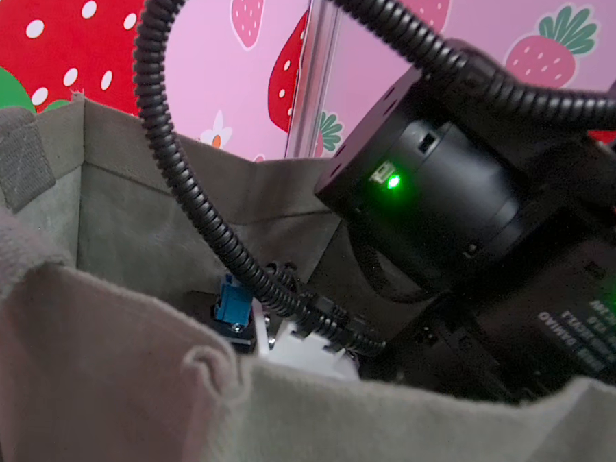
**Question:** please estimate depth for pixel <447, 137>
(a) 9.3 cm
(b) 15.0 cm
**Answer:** b

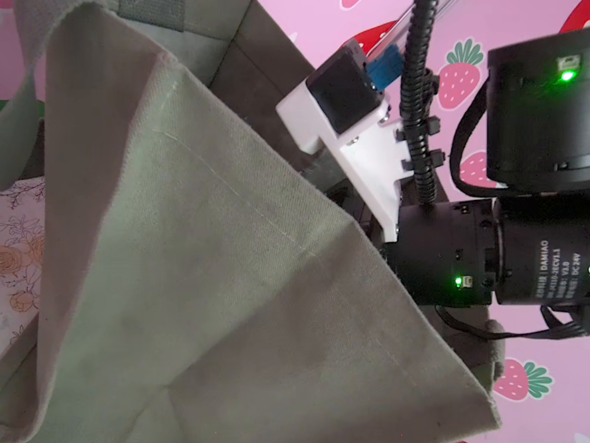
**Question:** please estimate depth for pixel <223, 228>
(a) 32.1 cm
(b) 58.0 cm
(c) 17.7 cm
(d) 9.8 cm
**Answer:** c

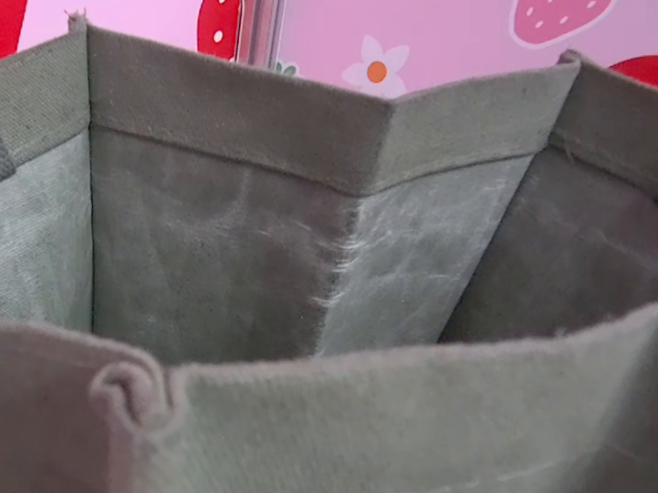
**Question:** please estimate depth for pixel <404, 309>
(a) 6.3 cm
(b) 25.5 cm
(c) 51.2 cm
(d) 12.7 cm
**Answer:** b

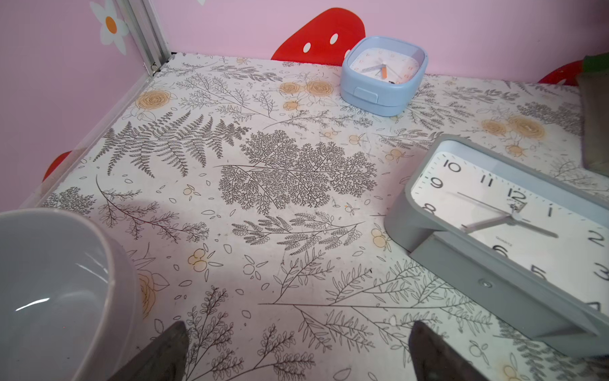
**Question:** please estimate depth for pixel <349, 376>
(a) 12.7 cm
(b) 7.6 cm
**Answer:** a

